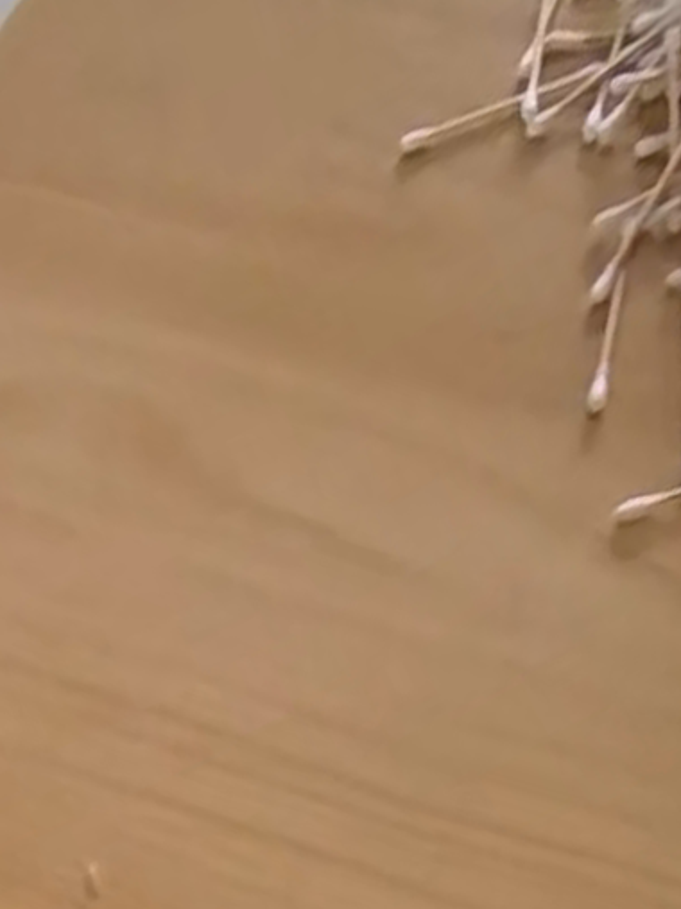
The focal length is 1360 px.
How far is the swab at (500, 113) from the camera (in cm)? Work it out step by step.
Edge pixels: (398, 145), (601, 69)
Real span ~ 6.4 cm
Span in pixels = sqrt((601 - 398)**2 + (145 - 69)**2) = 217 px
Depth = focal length * real span / span in pixels = 1360 * 6.4 / 217 = 40.1 cm
